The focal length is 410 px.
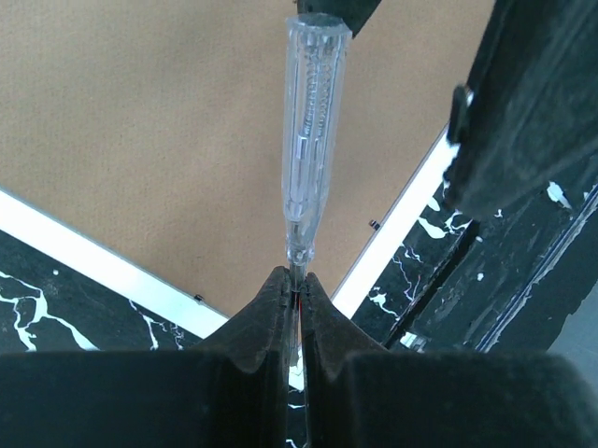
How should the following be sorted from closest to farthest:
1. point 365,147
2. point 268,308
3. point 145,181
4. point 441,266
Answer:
1. point 268,308
2. point 145,181
3. point 365,147
4. point 441,266

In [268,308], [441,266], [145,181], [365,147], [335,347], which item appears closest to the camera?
[335,347]

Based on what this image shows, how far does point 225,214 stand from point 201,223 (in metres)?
0.01

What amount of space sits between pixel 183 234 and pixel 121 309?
67 millimetres

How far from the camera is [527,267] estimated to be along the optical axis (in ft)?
1.04

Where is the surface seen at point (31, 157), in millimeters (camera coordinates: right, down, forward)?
(-141, -35, 211)

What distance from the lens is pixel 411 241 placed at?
0.953 feet

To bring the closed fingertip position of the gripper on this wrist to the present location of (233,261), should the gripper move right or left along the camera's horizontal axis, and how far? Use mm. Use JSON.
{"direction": "left", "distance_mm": 38}

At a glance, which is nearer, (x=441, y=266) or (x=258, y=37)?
(x=258, y=37)

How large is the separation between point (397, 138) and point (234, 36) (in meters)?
0.12

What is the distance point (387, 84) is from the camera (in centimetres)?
24.9

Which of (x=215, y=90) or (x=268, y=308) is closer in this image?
(x=268, y=308)

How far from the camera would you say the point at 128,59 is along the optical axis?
0.22 meters

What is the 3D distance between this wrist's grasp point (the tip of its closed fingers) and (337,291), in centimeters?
11.4

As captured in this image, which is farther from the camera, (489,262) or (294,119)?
(489,262)

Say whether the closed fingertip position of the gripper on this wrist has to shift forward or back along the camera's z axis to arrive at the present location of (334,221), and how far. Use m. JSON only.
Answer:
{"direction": "forward", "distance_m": 0.104}

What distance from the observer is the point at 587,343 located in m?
0.34

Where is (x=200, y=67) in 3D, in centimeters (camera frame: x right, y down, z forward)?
(-5.5, -8.7, 22.5)

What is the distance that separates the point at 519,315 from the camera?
0.32 m

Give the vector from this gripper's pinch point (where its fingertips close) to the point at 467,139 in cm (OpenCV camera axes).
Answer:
(2.6, -3.2, -9.0)

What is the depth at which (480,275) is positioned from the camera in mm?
310

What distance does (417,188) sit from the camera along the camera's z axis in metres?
0.26

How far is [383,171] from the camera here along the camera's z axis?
256 millimetres

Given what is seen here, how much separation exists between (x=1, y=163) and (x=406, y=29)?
241mm

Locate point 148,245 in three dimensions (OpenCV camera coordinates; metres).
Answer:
(-0.086, 0.012, 0.230)

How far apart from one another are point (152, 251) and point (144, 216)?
0.068 ft

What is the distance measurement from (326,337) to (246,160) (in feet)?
0.56
